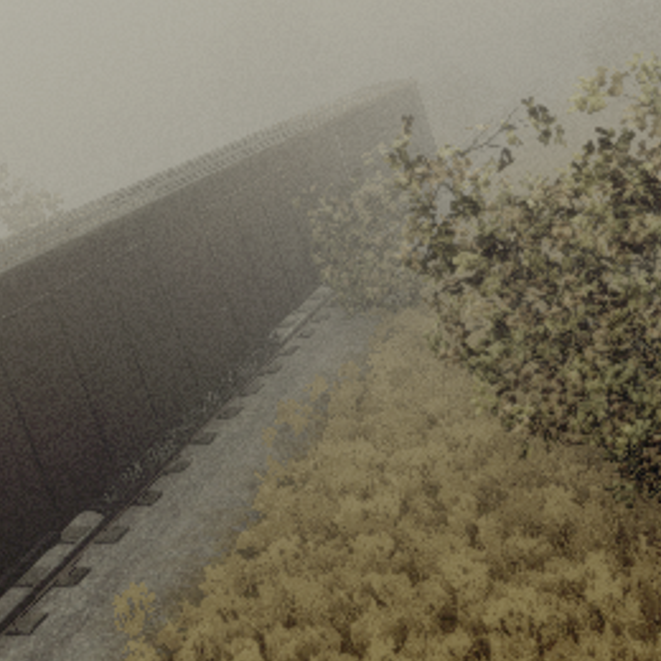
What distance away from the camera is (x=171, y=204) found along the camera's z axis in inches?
591

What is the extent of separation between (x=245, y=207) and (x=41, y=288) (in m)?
6.56

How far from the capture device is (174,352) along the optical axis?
571 inches

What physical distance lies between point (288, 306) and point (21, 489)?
8626 millimetres

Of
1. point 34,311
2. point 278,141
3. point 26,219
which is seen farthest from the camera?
point 26,219

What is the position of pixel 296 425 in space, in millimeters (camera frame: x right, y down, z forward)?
(-742, 1664, 15758)

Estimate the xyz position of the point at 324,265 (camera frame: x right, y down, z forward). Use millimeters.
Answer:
(-257, -1738, 20600)

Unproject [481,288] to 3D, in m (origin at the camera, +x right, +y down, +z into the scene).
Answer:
(1.78, -0.59, 10.28)

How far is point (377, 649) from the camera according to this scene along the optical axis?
9755 millimetres

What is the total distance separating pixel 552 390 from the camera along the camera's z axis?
446 inches

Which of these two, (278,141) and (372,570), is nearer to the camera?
(372,570)

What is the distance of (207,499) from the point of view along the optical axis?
14.3 metres

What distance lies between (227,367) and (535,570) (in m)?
7.28

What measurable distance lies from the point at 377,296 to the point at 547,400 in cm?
965

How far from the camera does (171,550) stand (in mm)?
13070

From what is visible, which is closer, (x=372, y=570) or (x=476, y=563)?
(x=476, y=563)

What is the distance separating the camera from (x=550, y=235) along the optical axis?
983 cm

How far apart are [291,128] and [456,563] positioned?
13.6 meters

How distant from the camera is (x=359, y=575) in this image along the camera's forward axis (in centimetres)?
1153

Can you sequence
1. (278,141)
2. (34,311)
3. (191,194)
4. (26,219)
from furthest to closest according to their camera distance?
(26,219)
(278,141)
(191,194)
(34,311)

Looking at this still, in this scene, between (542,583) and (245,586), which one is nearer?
(542,583)
